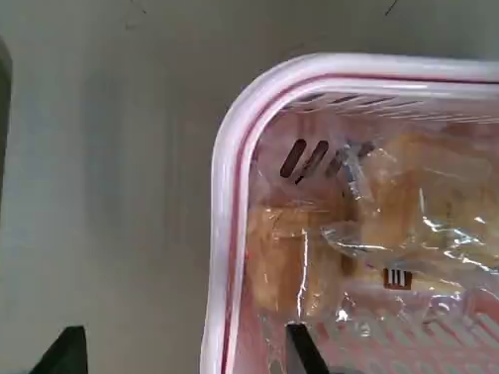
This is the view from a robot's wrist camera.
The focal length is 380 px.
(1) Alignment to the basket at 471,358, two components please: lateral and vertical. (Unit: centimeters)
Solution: right by 19.2, down by 7.1
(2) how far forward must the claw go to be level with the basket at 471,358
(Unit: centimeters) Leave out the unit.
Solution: 10.5
